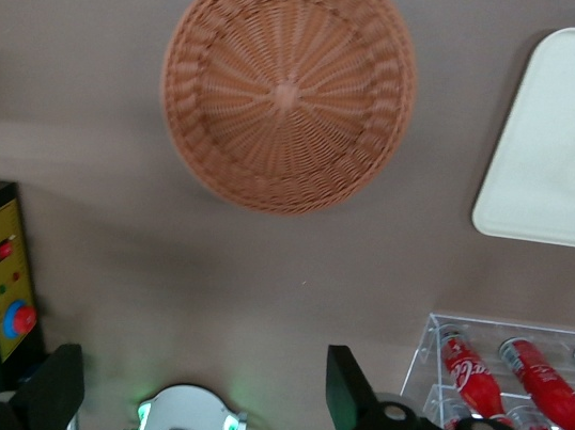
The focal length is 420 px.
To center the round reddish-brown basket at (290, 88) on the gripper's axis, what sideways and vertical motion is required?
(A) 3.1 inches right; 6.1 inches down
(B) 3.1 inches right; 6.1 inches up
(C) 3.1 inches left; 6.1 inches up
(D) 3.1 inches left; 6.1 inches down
B

